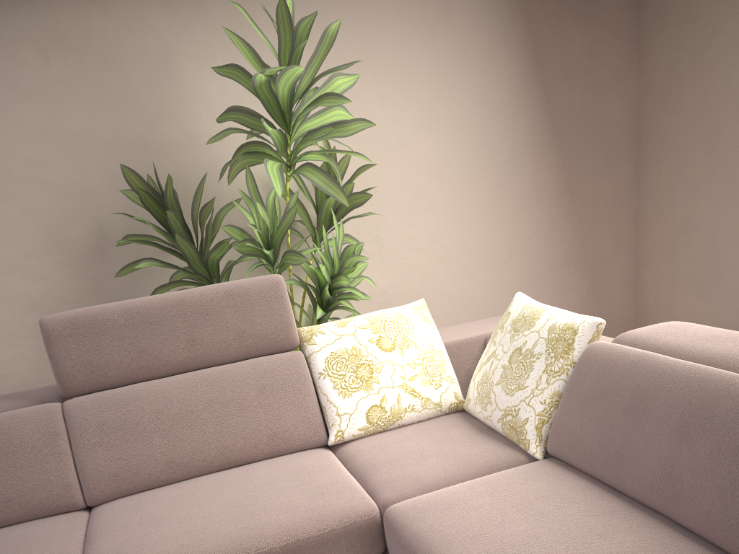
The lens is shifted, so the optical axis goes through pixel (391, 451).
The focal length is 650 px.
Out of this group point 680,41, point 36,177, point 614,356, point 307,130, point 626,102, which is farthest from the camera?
point 626,102

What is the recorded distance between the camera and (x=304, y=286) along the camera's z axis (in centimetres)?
266

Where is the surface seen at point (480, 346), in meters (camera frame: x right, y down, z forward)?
(0.35, -0.41, 2.54)

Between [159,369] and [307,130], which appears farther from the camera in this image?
[307,130]

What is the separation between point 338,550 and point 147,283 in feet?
5.89

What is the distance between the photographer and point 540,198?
11.3 feet

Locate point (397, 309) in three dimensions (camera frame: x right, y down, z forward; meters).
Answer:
(0.02, -0.52, 2.37)

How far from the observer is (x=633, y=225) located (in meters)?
3.68

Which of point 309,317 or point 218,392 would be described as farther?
point 309,317

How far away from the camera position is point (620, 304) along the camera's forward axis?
150 inches

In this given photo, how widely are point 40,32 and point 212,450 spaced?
182cm

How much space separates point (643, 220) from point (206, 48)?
7.80 feet

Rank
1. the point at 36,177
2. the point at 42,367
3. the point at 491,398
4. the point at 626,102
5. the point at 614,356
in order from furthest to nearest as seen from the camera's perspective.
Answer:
the point at 626,102, the point at 42,367, the point at 36,177, the point at 491,398, the point at 614,356

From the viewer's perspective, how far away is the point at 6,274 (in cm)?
272

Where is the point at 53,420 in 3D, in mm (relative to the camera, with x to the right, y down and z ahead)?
(-1044, -97, 2021)

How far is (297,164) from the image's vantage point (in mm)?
2973

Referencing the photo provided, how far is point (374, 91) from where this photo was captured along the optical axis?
2.99m

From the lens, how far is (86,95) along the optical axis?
8.61 ft

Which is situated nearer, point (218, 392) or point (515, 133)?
point (218, 392)

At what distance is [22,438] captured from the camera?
6.51 feet

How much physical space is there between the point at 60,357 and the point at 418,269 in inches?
72.8

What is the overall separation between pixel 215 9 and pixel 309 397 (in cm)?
175

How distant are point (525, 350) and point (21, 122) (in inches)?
86.3
